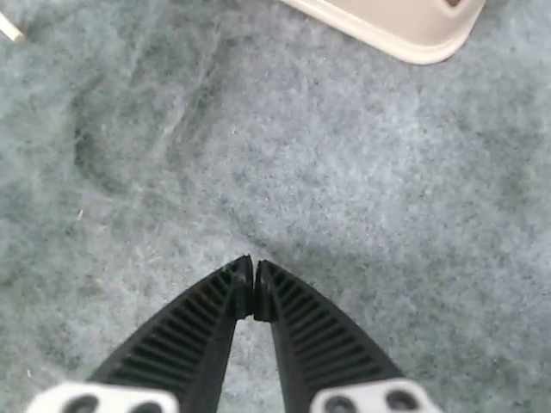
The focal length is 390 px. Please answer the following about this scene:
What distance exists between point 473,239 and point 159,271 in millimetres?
115

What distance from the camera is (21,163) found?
14.9 centimetres

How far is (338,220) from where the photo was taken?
14.4cm

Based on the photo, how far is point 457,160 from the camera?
0.475ft

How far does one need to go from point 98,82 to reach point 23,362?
10.8 centimetres

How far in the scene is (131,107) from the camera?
0.493 feet

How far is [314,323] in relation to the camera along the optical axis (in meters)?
0.098

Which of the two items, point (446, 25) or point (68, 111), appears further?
point (68, 111)

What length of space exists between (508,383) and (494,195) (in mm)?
66

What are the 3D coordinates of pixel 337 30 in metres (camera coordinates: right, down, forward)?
(0.026, -0.066, 0.150)

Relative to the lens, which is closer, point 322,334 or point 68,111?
point 322,334

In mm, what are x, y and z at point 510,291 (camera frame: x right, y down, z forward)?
(86, 32, 140)

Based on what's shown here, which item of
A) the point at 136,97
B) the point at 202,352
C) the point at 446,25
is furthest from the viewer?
the point at 136,97

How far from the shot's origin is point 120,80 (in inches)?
5.96

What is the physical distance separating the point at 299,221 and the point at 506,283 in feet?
0.253

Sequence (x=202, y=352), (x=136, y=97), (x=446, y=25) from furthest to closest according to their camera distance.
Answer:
(x=136, y=97)
(x=446, y=25)
(x=202, y=352)

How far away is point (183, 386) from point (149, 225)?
0.076 metres

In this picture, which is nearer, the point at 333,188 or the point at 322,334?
the point at 322,334

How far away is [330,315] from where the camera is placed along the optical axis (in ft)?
0.330

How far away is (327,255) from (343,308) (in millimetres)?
19

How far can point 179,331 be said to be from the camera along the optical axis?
95 mm

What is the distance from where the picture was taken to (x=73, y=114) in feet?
0.493

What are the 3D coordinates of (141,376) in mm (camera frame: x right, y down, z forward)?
(-27, 37, 82)
